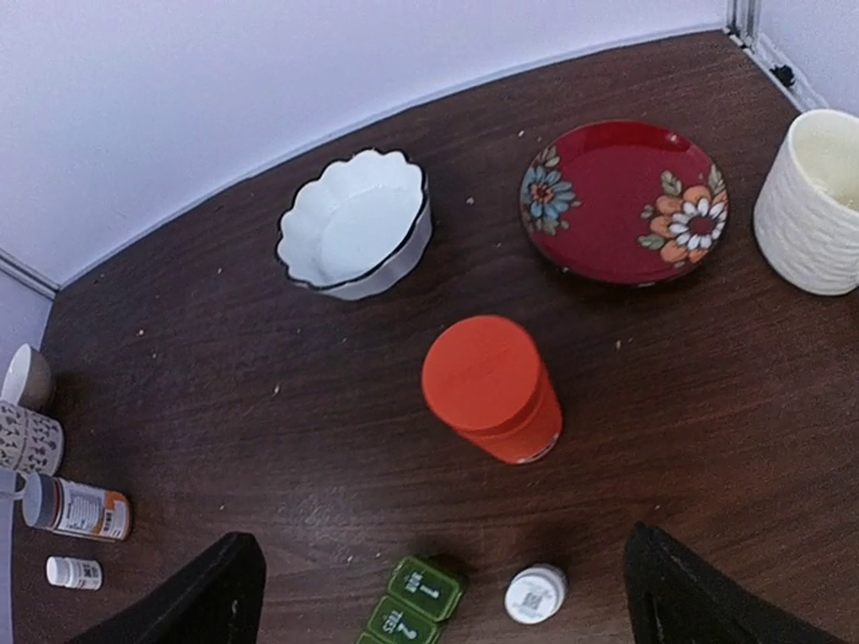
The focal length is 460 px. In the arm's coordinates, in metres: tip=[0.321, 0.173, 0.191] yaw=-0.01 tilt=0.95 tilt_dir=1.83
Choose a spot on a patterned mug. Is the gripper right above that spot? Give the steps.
Patterned mug: pixel (807, 211)
Spot straight below the gripper: (551, 544)
Offset right in the image ≈ 0.186 m
Offset up in the image ≈ 0.152 m
Image right, in the arm's axes = (cos(yaw), sin(yaw)) = (cos(-0.01), sin(-0.01)) = (1.000, -0.010)
Image up, in the arm's axes = (-sin(yaw), cos(yaw)) = (0.010, 1.000)
Move = offset right * image right + offset up * image up = 0.186 * (1.000, -0.010) + 0.152 * (0.010, 1.000) = (0.188, 0.150) m
Goal = tip + move = (0.321, 0.173) + (0.188, 0.150) = (0.509, 0.323) m
Length of the move = sqrt(0.188^2 + 0.150^2) = 0.241 m
Lined up (within 0.02 m)? 0.241 >= 0.02, so no
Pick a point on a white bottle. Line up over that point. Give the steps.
White bottle: pixel (534, 597)
Spot straight below the gripper: (551, 544)
Offset right in the image ≈ -0.002 m
Offset up in the image ≈ -0.026 m
Image right, in the arm's axes = (cos(yaw), sin(yaw)) = (cos(-0.01), sin(-0.01)) = (1.000, -0.010)
Image up, in the arm's axes = (-sin(yaw), cos(yaw)) = (0.010, 1.000)
Move = offset right * image right + offset up * image up = -0.002 * (1.000, -0.010) + (-0.026) * (0.010, 1.000) = (-0.002, -0.026) m
Goal = tip + move = (0.321, 0.173) + (-0.002, -0.026) = (0.319, 0.147) m
Length of the move = sqrt((-0.002)^2 + (-0.026)^2) = 0.026 m
Already lined up (within 0.02 m)? 0.026 >= 0.02, so no
